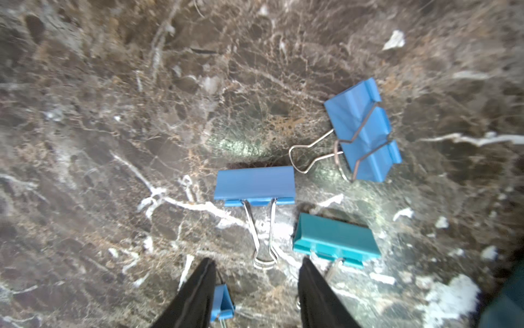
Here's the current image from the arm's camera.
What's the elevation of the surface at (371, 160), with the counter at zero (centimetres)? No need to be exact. roughly 2 centimetres
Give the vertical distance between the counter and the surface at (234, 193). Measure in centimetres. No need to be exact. roughly 2 centimetres
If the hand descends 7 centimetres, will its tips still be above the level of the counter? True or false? false
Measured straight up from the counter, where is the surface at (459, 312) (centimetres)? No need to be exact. roughly 0 centimetres
